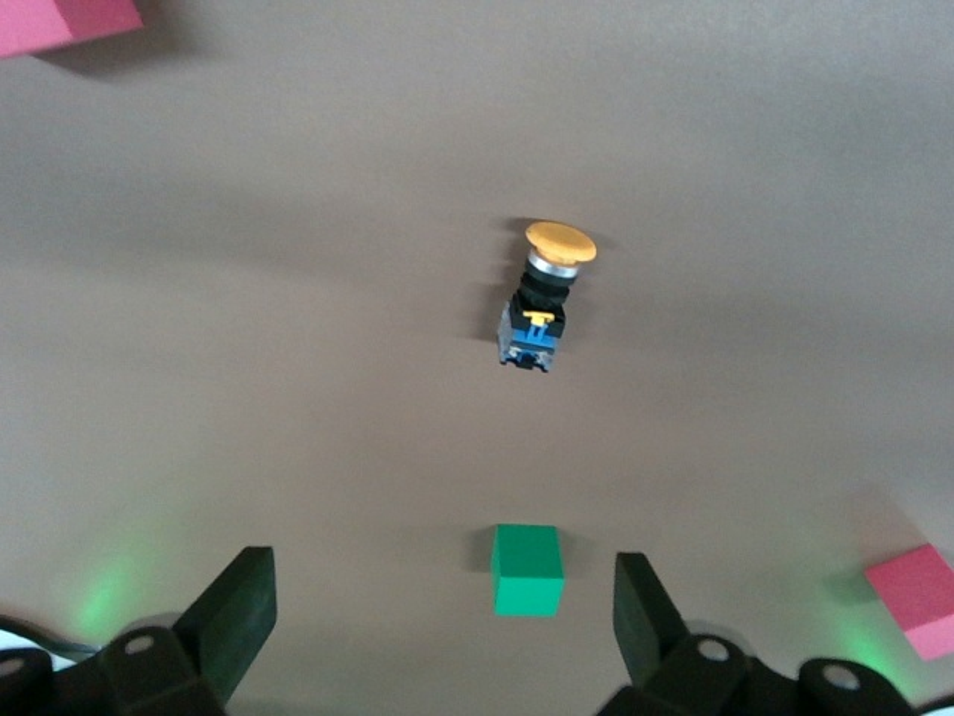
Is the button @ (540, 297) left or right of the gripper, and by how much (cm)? right: 4.2 centimetres
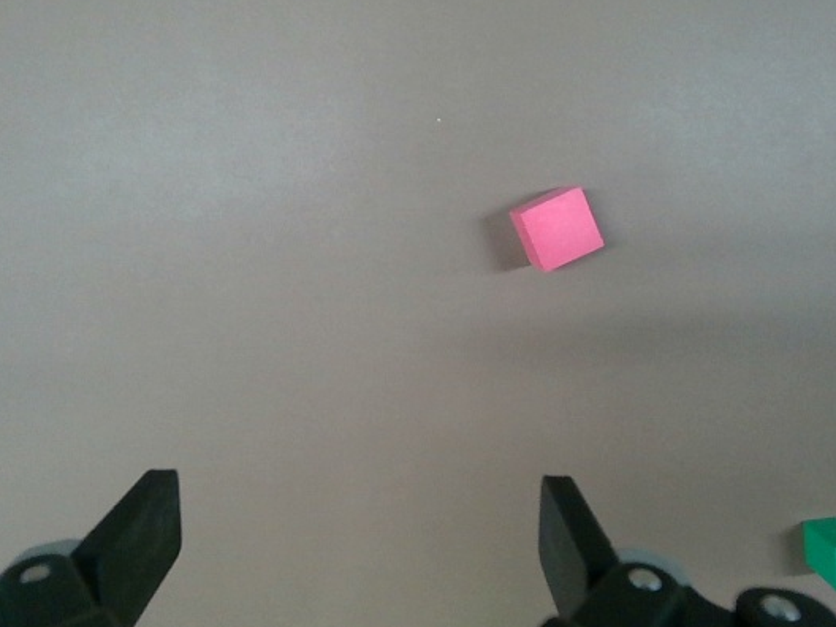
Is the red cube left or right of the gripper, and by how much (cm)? right: 15.1 centimetres
